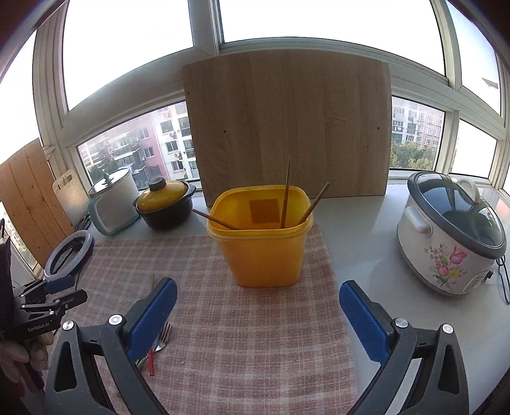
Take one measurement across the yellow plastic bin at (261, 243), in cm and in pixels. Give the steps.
Real span ≈ 17.8 cm
Edges: (246, 187), (297, 280)
Apparent span = √((297 − 246)² + (280 − 187)²) = 106 px
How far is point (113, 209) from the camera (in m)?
0.48
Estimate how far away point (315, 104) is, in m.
0.40
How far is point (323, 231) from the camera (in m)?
0.43
